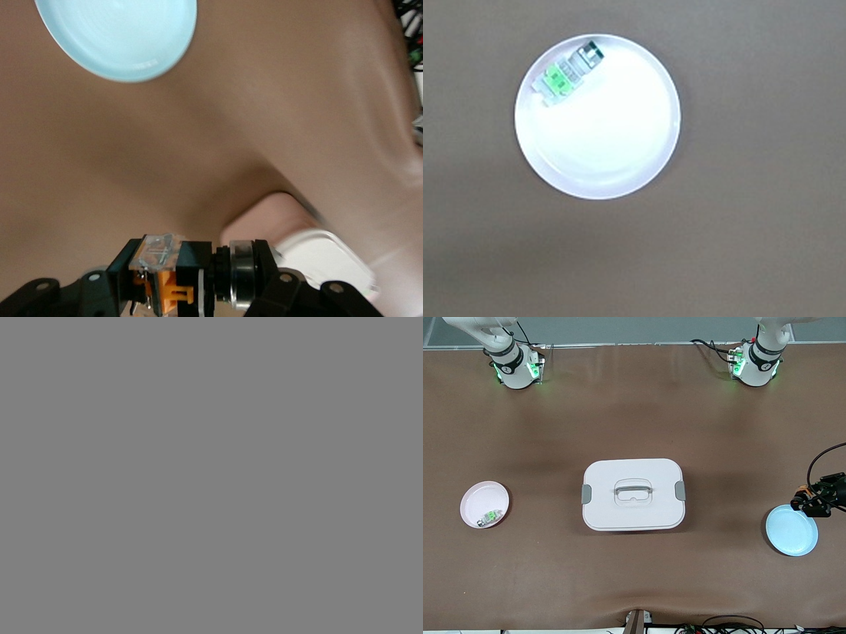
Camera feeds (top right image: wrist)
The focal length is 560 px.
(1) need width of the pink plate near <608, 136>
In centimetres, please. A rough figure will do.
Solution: Roughly 19 cm
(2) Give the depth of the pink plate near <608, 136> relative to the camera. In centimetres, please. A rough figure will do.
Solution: Roughly 64 cm
